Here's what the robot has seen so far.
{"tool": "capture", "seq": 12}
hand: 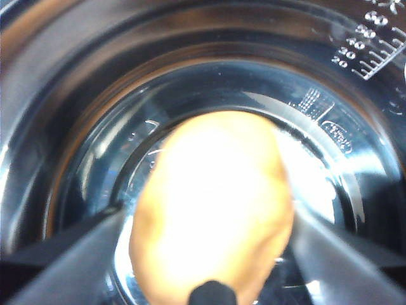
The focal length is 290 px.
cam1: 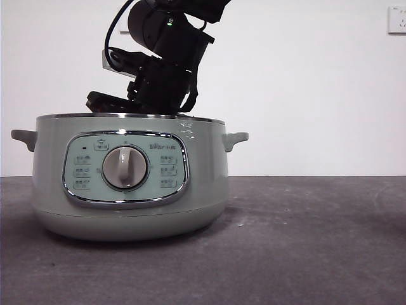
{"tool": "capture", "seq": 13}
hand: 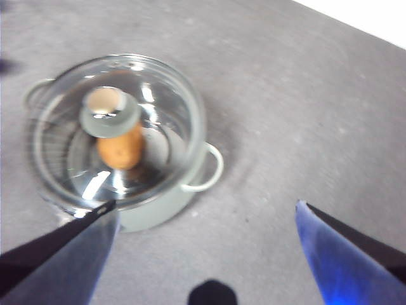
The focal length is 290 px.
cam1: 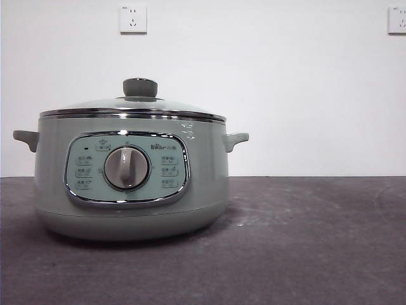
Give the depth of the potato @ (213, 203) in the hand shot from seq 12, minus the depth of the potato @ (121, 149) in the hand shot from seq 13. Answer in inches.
-12.5 inches
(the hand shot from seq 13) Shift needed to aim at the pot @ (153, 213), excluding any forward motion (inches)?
Left 2.8 inches and down 5.5 inches
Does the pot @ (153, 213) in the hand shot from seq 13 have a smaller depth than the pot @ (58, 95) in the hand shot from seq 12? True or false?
False
